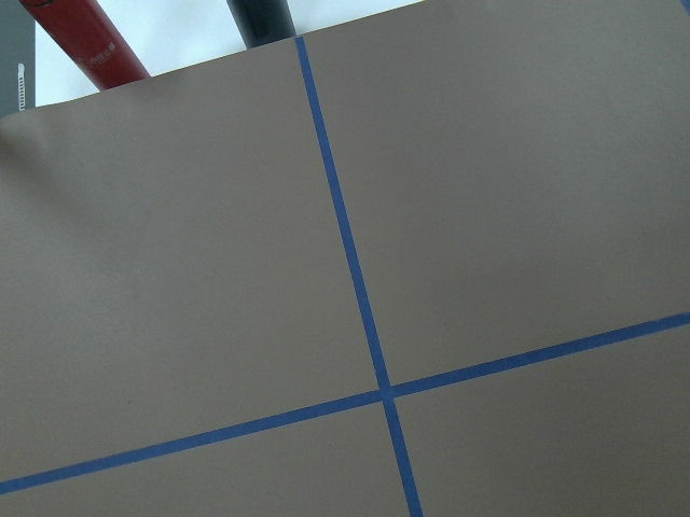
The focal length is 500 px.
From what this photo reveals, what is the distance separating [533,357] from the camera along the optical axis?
0.43 metres

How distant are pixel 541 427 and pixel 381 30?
434 mm

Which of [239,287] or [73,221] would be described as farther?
[73,221]

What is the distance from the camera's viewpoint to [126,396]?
0.46 meters

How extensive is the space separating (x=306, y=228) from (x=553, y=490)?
12.13 inches

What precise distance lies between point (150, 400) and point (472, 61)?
0.46 meters

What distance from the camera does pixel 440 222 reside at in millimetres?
475

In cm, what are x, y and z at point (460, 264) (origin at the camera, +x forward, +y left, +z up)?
(46.0, -10.6, -0.3)

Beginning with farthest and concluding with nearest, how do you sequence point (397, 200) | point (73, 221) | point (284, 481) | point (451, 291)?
point (73, 221)
point (397, 200)
point (451, 291)
point (284, 481)

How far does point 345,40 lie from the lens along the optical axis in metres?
0.56

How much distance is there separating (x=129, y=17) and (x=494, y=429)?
70.9 centimetres

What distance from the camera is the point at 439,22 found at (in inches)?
21.57

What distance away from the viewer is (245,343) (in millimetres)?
461

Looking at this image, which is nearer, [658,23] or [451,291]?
[451,291]

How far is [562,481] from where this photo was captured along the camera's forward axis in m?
0.39

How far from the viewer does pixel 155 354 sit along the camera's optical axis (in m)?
0.47

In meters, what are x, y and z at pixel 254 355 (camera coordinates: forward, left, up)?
(0.456, 0.082, -0.086)

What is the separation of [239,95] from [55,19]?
0.668 feet

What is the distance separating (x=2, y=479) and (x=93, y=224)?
0.25 meters

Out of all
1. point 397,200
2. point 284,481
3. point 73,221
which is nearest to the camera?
point 284,481

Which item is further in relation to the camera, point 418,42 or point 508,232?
point 418,42

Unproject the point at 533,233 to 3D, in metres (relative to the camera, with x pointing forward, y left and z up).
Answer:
(0.460, -0.172, 0.026)

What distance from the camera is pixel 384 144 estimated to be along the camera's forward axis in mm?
509
